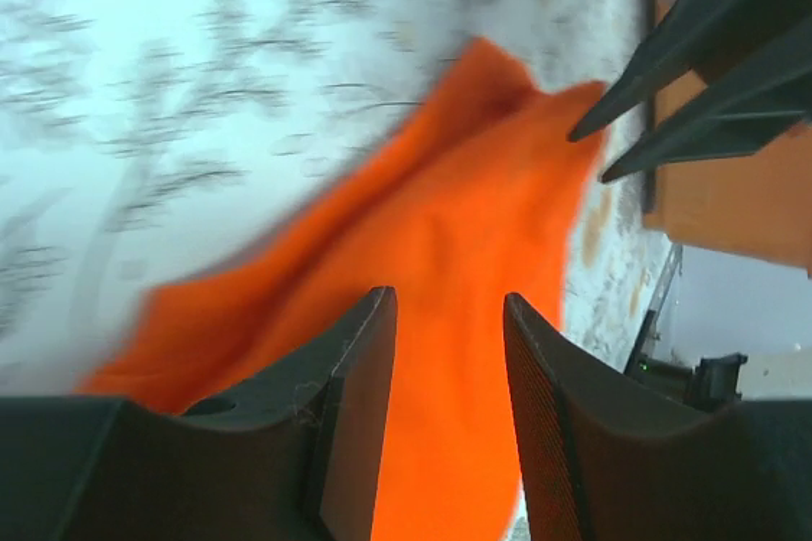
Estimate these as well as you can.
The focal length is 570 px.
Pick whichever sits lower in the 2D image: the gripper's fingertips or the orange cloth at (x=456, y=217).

The gripper's fingertips

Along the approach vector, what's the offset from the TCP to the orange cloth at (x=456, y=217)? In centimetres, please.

4.3 cm

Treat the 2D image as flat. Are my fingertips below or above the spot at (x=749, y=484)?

Above

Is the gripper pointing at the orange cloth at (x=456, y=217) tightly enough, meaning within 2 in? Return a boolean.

True

